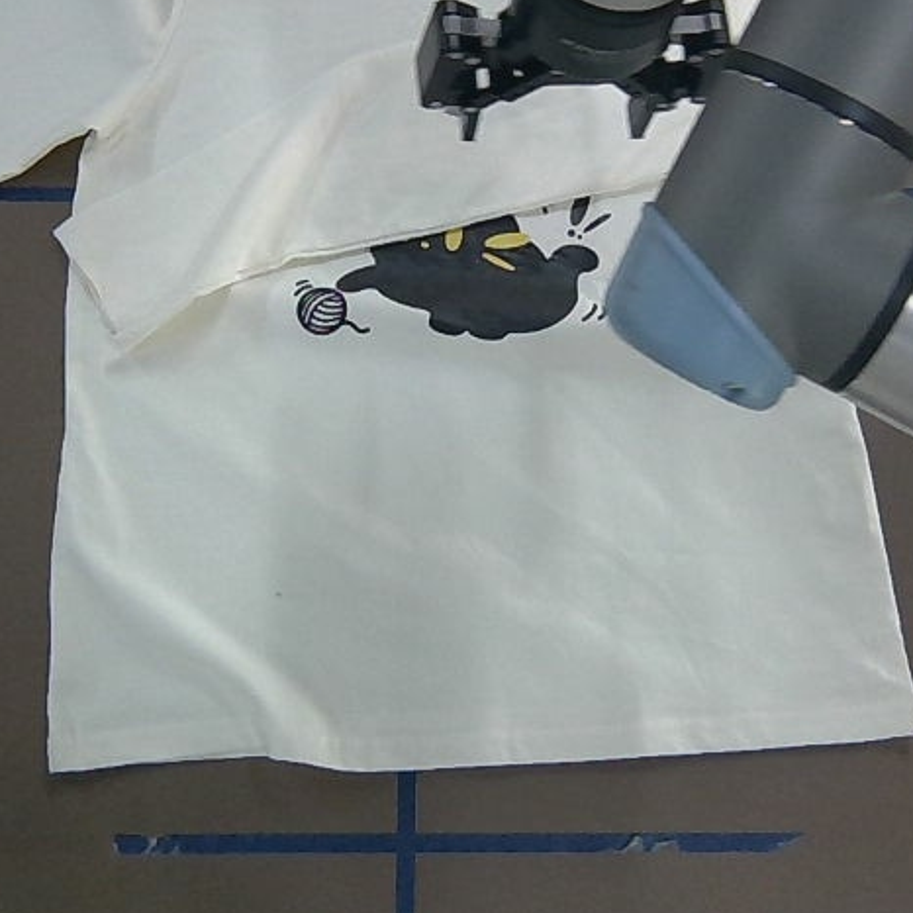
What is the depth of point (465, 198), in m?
0.892
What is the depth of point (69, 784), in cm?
76.4
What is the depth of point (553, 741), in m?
0.770
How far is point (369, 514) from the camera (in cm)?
81.7
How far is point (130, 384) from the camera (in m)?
0.847
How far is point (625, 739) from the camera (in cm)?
76.9
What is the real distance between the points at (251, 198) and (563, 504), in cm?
27.6
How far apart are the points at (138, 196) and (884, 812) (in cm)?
58.5
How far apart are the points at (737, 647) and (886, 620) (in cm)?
8.8
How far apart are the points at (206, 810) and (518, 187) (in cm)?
42.7
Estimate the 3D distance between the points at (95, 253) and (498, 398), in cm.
27.5
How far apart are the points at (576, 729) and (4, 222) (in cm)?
48.2
